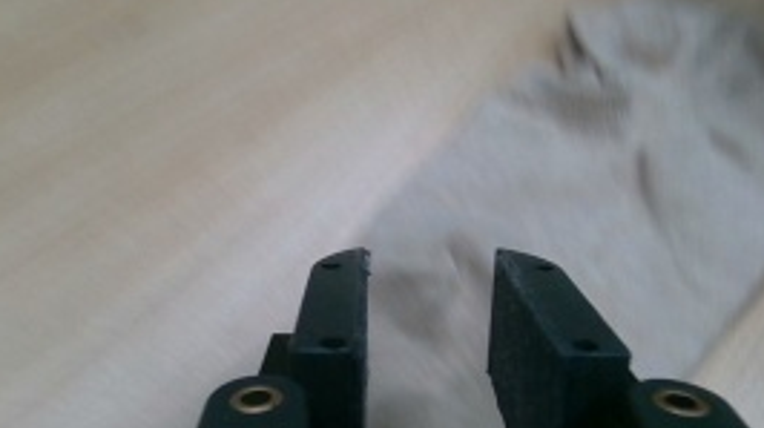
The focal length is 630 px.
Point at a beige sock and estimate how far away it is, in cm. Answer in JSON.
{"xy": [627, 170], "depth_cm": 16.9}
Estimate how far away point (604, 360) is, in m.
0.073
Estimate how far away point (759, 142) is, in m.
0.183
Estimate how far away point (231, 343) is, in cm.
14.2
